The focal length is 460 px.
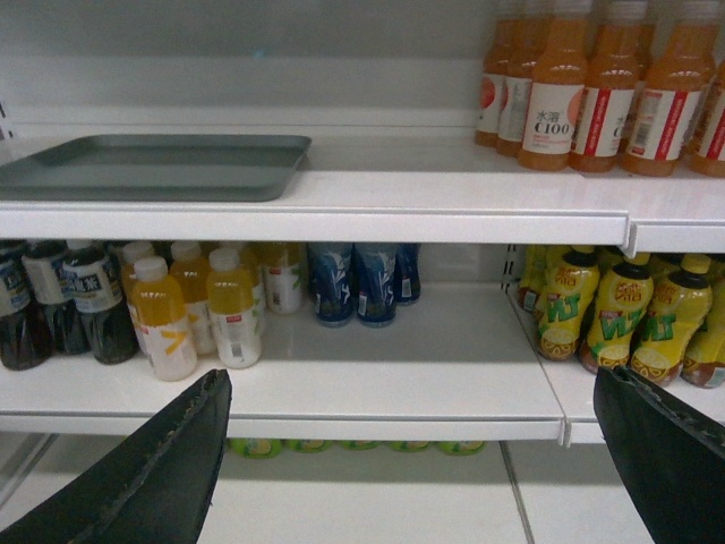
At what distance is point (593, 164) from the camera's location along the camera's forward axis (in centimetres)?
60.0

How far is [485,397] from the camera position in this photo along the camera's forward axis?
652 millimetres

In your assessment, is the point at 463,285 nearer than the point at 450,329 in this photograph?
No

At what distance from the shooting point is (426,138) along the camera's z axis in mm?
760

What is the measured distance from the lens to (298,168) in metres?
0.60

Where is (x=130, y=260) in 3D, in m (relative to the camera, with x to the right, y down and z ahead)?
(-0.344, -0.028, 0.644)

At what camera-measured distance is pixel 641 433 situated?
8.5cm

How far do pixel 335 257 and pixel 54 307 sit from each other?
0.43 meters

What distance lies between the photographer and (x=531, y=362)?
719 mm

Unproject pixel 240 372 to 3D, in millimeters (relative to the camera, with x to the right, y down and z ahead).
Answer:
(-200, 142, 691)

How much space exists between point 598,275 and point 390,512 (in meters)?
0.52

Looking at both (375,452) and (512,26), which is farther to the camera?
(375,452)

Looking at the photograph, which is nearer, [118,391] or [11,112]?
[118,391]

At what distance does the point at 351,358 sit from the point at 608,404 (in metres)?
0.64

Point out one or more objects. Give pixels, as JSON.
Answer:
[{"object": "silver tray", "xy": [153, 167]}]

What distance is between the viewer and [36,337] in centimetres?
69.4

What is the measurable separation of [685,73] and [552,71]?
155 millimetres

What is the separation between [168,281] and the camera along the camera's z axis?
61.7 cm
